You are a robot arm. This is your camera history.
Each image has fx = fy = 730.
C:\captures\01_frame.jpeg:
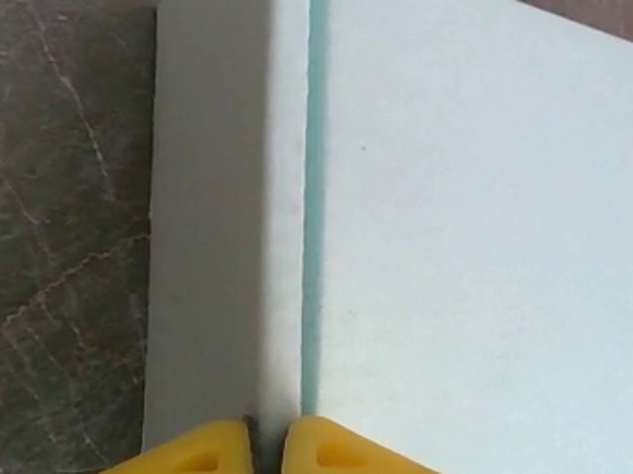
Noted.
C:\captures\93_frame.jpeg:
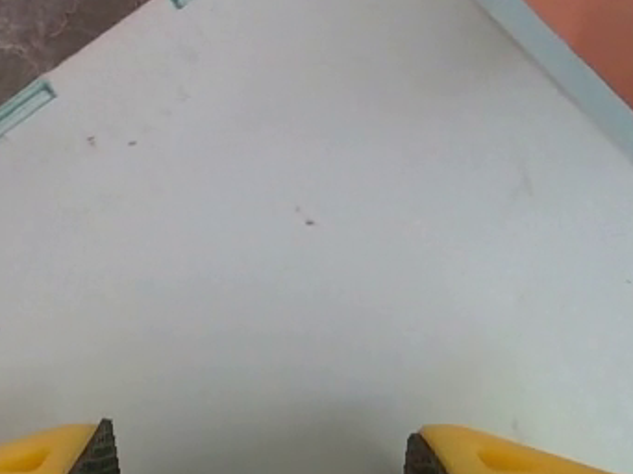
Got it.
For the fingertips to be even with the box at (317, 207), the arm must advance 3.7 centimetres.
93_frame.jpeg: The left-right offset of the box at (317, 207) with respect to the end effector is 0.9 centimetres right.
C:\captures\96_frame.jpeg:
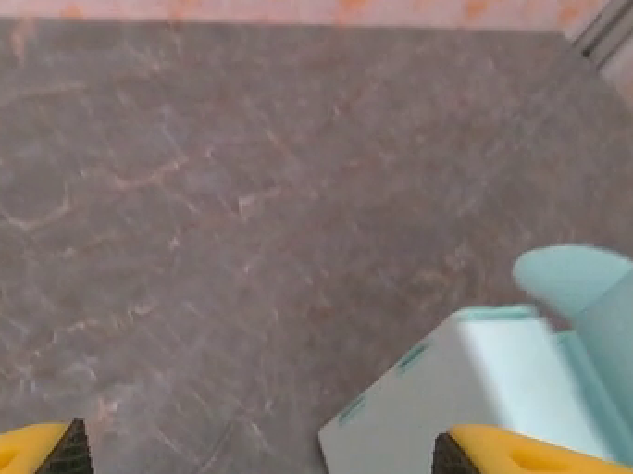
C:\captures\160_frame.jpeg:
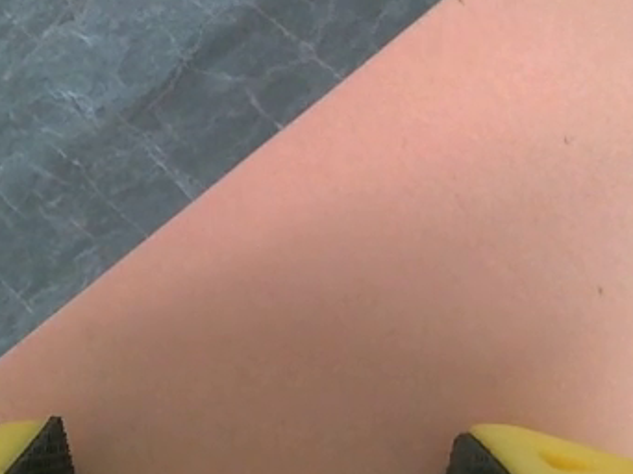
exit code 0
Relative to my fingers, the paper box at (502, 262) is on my right.
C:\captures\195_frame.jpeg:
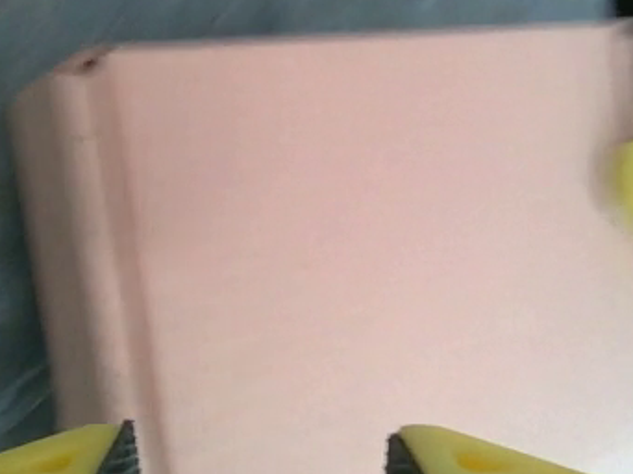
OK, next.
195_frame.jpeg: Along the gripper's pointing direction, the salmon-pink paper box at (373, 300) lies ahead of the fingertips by 5.1 centimetres.
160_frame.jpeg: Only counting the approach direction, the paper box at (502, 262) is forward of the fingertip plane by 1.6 centimetres.
